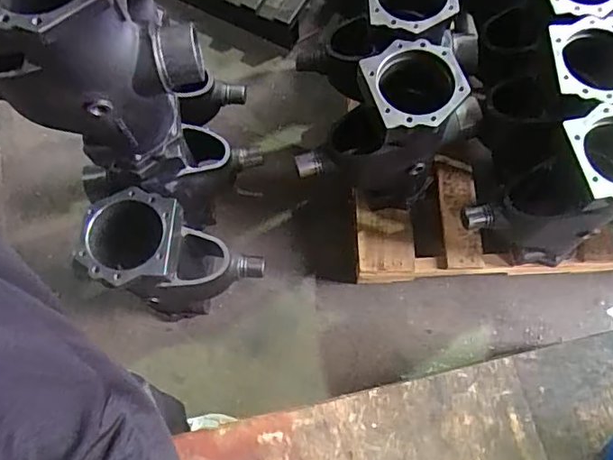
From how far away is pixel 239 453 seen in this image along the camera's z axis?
32.54 inches

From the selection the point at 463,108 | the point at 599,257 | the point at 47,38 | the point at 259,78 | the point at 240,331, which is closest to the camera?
the point at 47,38

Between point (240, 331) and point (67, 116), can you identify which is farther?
point (240, 331)

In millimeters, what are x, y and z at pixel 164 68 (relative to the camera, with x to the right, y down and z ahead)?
(-254, -290, 971)

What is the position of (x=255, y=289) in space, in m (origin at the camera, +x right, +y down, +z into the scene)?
(-0.136, 0.158, 1.444)

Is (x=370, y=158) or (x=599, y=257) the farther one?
(x=599, y=257)

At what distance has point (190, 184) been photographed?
4.262ft

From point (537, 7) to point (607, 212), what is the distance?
1.438 ft

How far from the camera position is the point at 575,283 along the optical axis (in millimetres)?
1357

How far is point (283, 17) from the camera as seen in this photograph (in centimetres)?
162.8

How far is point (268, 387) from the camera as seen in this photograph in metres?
1.35

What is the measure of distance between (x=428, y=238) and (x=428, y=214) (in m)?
0.08

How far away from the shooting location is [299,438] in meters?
0.83

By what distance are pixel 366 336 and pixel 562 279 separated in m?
0.53

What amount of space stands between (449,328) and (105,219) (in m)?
0.85

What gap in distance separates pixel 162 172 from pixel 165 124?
119 mm

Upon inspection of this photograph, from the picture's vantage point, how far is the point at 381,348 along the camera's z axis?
1.36m

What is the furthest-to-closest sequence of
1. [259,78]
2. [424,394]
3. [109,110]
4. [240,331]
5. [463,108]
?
1. [259,78]
2. [240,331]
3. [463,108]
4. [109,110]
5. [424,394]

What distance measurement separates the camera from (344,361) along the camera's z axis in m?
1.36

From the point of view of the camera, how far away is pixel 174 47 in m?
0.95

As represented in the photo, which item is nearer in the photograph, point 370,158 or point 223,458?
point 223,458

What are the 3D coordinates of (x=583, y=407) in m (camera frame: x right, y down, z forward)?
(0.431, 0.275, 0.816)

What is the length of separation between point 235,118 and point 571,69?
3.049ft
